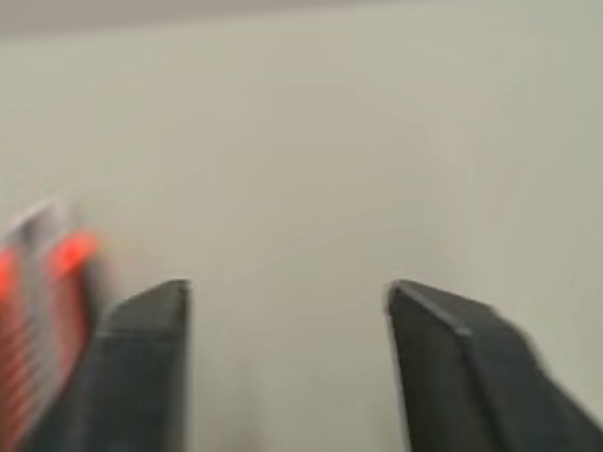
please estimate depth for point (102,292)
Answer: 180 millimeters
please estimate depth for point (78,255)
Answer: 187 millimeters
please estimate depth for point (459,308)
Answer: 88 millimeters
